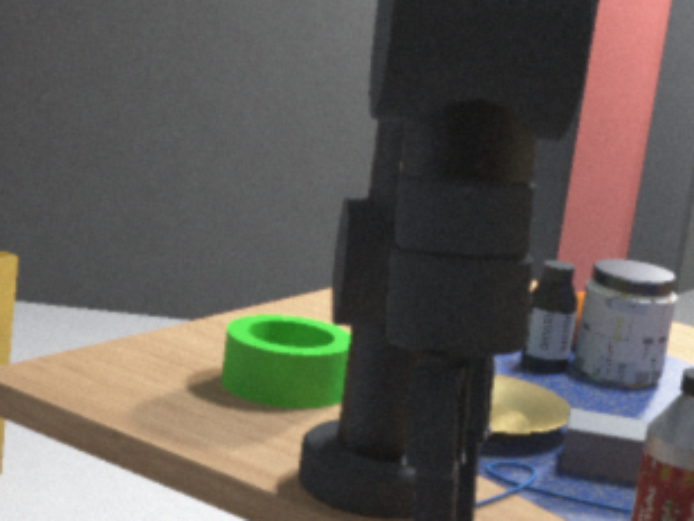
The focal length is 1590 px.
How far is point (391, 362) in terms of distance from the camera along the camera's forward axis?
111.6 cm

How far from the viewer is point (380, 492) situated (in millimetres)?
1112

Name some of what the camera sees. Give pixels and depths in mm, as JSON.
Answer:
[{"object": "bottle", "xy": [683, 486], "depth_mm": 1049}, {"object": "jar", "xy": [625, 322], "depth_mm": 1473}]

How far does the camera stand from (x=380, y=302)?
109.5 cm

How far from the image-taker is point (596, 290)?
148.8cm

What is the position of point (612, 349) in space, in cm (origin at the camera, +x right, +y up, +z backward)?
(25.0, -8.3, -148.2)

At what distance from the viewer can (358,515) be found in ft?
3.681

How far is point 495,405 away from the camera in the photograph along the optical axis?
138.1cm

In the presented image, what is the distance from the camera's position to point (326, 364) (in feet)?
4.340

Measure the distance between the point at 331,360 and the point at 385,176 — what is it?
27.4 centimetres

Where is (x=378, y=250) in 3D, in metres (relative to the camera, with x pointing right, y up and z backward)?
(0.022, 0.007, -1.087)

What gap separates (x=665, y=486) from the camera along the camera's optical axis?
1055 mm
